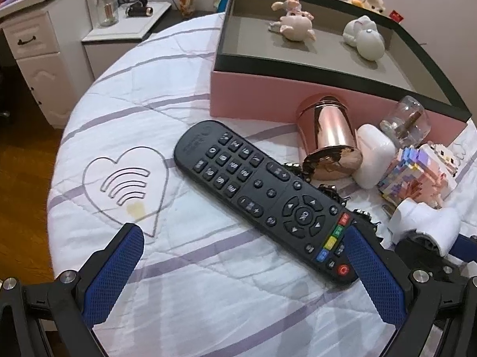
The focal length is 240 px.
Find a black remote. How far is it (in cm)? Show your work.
Position in the image: (283, 205)
Endpoints: (256, 226), (291, 174)
Span in pixels = √((291 - 256)² + (226 - 174)²) = 63 px
Physical span ≈ 4.0 cm
Distance = focal length · physical span / span in pixels = 240 · 4.0 / 63 = 15.2 cm
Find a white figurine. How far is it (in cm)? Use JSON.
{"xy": [360, 33], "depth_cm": 27.5}
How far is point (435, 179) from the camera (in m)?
0.13
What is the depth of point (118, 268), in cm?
8.1
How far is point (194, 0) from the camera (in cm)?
93.6
